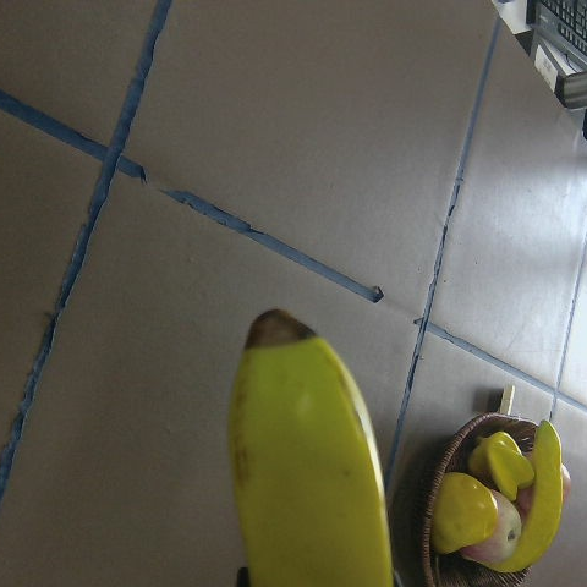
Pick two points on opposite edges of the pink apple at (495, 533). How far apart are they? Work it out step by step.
Real size: about 7.2 cm
Endpoints: (481, 561), (512, 504)
Size in the image = sqrt((512 - 481)^2 + (561 - 504)^2) = 65 px
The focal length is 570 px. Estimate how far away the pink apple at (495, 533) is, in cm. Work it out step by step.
Distance = focal length * real size / size in the image = 570 * 7.2 / 65 = 63.1 cm
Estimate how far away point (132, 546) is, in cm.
40.4
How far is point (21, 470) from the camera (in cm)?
34.8
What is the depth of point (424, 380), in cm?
64.4
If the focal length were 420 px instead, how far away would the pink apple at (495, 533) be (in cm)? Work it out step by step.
Distance = focal length * real size / size in the image = 420 * 7.2 / 65 = 46.5 cm
